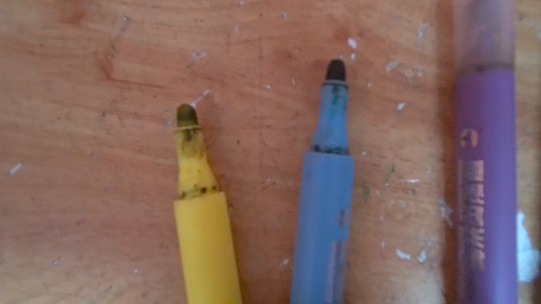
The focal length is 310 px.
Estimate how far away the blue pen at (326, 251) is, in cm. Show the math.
Real size ≈ 1.4 cm
Opposite edges: (296, 249), (347, 253)
Apparent size = √((347 − 296)² + (253 − 249)²) = 51 px
Depth = focal length × real size ÷ apparent size = 310 × 1.4 ÷ 51 = 8.5 cm
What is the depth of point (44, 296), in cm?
10.5
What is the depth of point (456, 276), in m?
0.092
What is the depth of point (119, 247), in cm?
10.4
